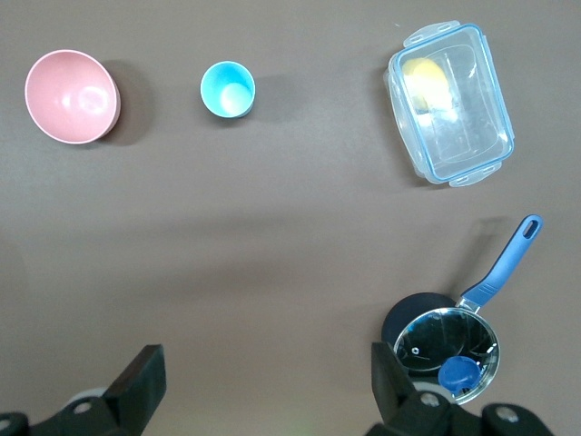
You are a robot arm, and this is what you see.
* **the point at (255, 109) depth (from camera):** 573 mm
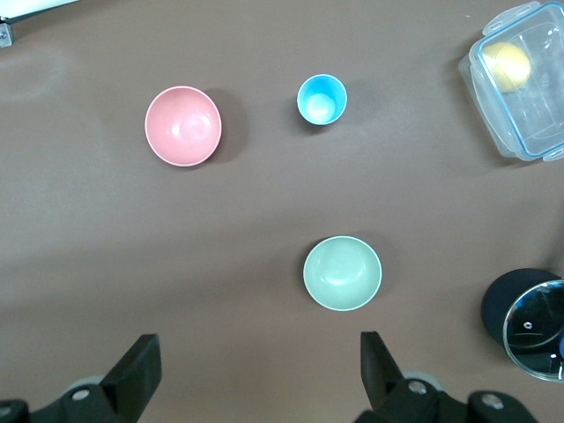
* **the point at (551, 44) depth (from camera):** 522 mm
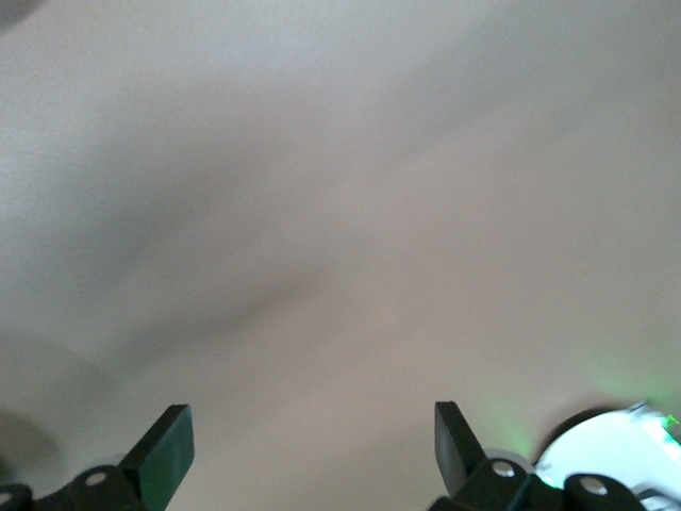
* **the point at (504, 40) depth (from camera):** 280 mm
